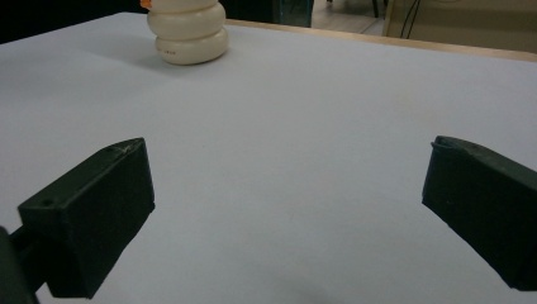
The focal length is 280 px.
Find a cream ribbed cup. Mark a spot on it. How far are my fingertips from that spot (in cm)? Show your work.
Where the fingertips would meet: at (289, 167), depth ≈ 11.2 cm
Cream ribbed cup: at (189, 32), depth ≈ 34.3 cm
Forward = object depth − fingertip depth = 34.3 − 11.2 = 23.1 cm
Right of the fingertips ≈ -10.7 cm
Down from the fingertips ≈ -15.6 cm
Total distance = √(forward² + right² + down²) = √(23.1² + (-10.7)² + (-15.6)²) = 29.9 cm
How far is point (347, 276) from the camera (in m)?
0.142
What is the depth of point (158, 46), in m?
0.366
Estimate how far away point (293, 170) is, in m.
0.205
